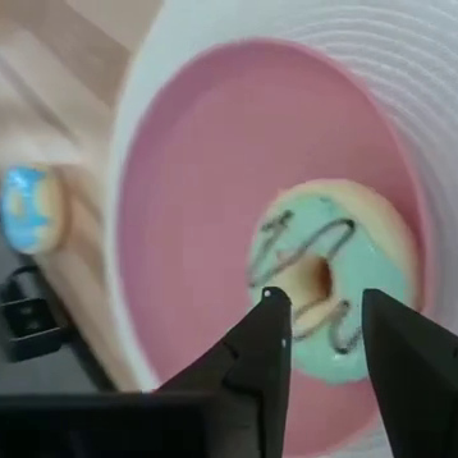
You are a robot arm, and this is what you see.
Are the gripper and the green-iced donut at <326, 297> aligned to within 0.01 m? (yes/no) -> no
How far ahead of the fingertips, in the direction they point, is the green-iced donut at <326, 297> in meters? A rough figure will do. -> 0.05
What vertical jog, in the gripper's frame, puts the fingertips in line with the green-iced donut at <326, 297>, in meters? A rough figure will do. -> down: 0.03
